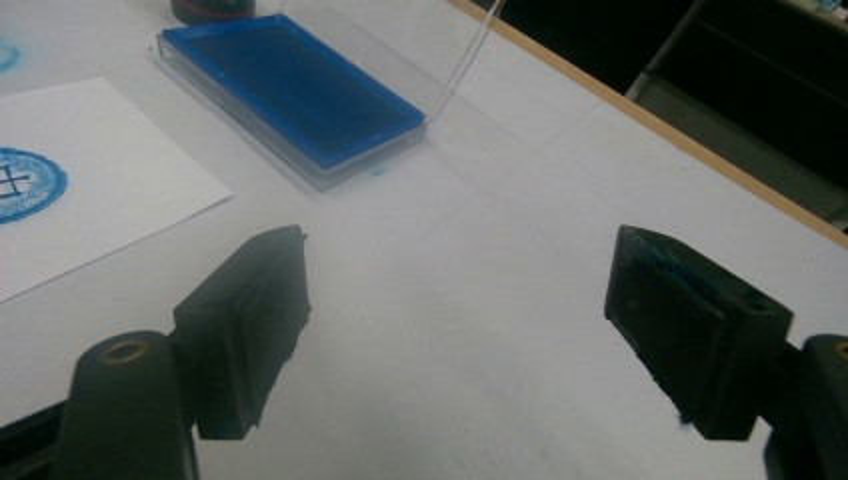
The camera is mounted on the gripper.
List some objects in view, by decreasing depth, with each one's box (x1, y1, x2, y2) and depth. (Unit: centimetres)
- blue ink pad: [160, 14, 426, 188]; 23.7 cm
- white paper sheet: [0, 80, 230, 302]; 18.6 cm

